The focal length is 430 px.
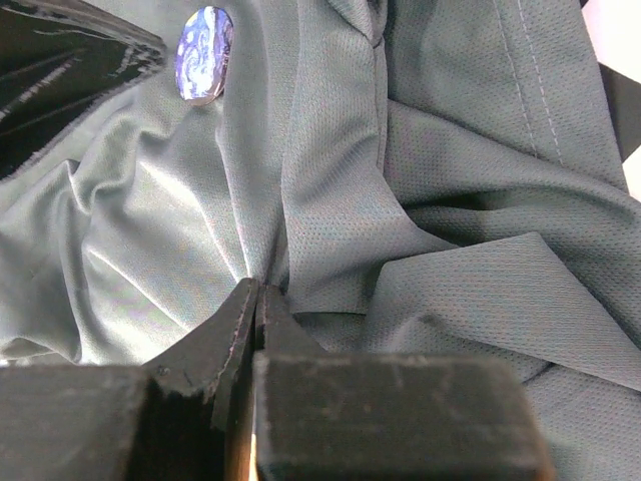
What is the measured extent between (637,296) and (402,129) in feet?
0.28

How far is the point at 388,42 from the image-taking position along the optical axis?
0.517 ft

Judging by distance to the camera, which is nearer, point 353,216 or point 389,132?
point 353,216

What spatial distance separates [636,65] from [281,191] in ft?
0.35

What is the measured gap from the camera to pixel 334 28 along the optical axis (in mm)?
144

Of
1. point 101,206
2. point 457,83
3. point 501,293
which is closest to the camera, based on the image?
point 501,293

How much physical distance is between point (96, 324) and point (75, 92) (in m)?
0.18

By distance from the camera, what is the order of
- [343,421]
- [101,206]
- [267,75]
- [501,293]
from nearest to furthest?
[343,421] → [501,293] → [267,75] → [101,206]

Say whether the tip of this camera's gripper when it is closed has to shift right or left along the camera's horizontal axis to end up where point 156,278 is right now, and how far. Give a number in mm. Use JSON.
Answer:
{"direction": "left", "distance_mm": 67}

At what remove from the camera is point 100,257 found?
0.797 ft

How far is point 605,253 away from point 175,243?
0.603 ft

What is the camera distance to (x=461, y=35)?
0.14m

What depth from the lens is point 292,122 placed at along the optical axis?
0.14m

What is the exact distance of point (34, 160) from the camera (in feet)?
0.44

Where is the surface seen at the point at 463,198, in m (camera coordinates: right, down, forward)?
(0.048, -0.014, 0.150)

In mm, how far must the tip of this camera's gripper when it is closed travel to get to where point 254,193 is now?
34

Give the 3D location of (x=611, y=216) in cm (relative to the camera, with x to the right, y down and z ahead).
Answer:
(8.2, -0.7, 12.9)

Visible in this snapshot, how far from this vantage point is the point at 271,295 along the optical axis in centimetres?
12.6

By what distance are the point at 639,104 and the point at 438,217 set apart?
62 millimetres

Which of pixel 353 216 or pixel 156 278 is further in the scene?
pixel 156 278

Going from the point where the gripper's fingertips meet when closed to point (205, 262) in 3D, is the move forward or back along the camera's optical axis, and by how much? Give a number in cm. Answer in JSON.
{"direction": "forward", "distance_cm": 6.9}

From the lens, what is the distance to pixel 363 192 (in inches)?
5.34

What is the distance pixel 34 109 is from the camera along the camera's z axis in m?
0.13

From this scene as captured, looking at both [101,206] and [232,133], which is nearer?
[232,133]

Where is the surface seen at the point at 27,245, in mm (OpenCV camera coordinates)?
(-196, 3, 267)

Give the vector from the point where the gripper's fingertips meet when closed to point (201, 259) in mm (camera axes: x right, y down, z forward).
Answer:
(-40, -8, 70)
